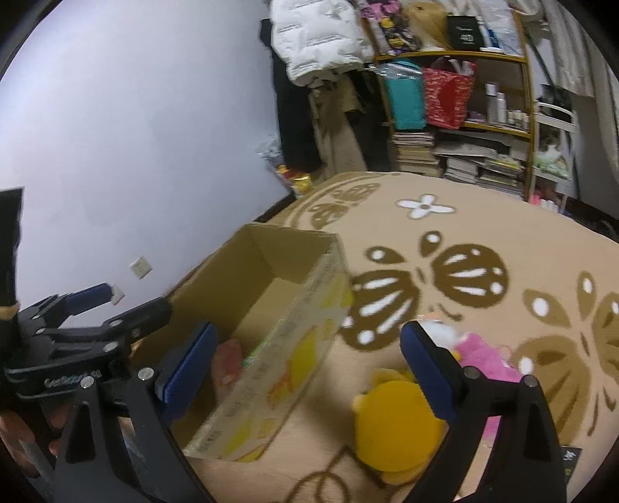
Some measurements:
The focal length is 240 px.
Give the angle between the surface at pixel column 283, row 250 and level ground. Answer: 87°
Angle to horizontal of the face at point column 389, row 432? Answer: 6°
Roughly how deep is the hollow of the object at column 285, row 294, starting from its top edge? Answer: 0.11 metres
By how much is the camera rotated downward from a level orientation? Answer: 39°
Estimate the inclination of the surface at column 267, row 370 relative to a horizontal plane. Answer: 88°
